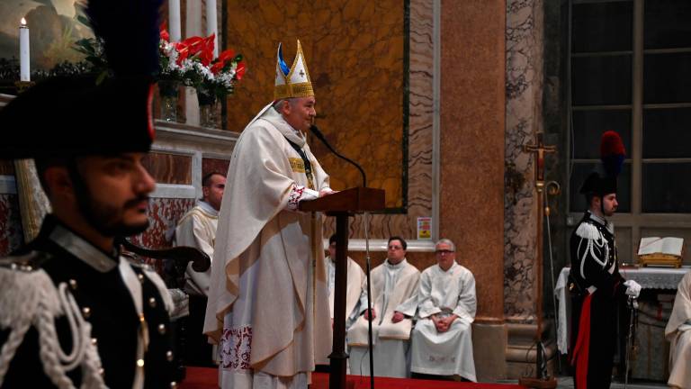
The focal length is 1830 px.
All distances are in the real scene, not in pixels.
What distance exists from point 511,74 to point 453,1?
95 centimetres

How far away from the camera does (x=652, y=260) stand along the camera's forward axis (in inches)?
707

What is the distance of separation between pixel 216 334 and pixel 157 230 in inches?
112

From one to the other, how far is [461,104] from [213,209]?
5723 mm

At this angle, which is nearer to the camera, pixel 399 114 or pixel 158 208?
pixel 158 208

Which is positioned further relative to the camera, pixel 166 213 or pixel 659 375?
pixel 659 375

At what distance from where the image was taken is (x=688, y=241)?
63.2 ft

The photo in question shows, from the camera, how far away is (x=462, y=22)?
712 inches

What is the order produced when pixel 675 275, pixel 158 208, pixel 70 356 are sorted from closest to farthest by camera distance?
pixel 70 356 → pixel 158 208 → pixel 675 275

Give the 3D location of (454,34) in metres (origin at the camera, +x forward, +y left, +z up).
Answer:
(18.16, -1.08, 1.58)

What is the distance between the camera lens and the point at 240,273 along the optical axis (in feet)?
31.0

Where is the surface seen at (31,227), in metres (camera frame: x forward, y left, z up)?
(9.56, 1.63, -0.17)

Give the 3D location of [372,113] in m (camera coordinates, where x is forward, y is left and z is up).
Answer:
(18.87, -0.27, 0.84)

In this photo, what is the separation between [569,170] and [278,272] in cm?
1117

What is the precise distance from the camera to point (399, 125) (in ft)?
61.4

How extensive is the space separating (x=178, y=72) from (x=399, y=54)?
6559 mm

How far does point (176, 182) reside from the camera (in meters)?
12.8

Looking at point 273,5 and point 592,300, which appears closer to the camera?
point 592,300

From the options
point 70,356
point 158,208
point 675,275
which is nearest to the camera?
point 70,356

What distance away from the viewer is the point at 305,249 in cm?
962

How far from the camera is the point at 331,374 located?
29.6ft

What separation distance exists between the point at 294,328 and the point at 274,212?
65 cm

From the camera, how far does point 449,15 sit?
18.2 metres
